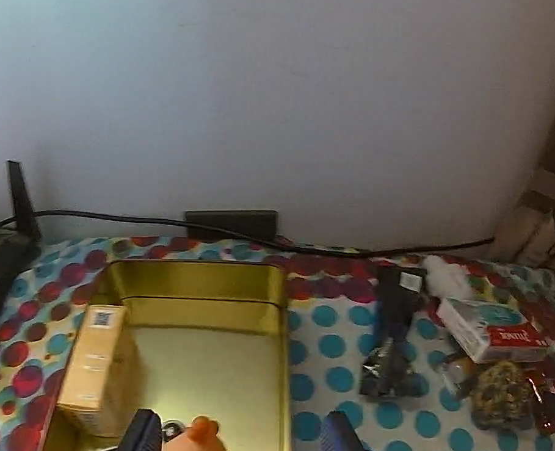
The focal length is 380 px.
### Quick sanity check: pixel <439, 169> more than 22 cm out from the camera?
yes

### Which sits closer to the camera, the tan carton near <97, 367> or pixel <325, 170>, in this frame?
the tan carton near <97, 367>

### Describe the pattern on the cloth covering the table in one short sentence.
The cloth has a pattern of colourful round dots, including blue and red ones, on a pale background.

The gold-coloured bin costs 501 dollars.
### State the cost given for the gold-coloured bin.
501 dollars

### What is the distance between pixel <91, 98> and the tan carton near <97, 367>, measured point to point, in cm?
~24.9 cm

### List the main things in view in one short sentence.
There is a gold-coloured bin holding a tan carton, a white and red box, a dark packaged item, a black cable and some small wrapped items on a cloth.

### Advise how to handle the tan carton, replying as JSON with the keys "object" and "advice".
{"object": "tan carton", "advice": "Grip it gently by opposite sides so it is not crushed, and lift it clear of the bin's walls."}

